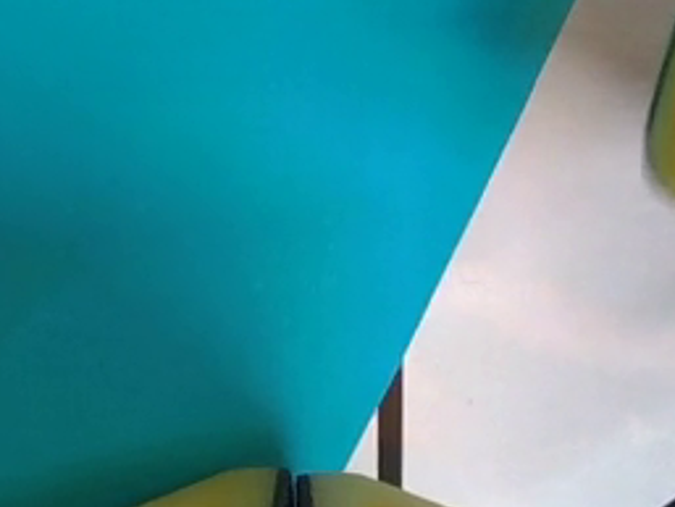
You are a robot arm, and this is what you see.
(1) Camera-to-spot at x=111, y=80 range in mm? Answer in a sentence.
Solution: It's roughly 78 millimeters from the lens.
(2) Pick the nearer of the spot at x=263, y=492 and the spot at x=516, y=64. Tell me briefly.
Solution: the spot at x=263, y=492
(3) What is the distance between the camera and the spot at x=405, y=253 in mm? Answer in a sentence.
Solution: It's roughly 107 millimeters from the lens.
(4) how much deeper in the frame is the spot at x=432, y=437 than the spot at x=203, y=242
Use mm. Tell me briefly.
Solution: Approximately 32 millimeters.
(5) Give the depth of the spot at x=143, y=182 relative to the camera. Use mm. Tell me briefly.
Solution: 82 millimeters or so.
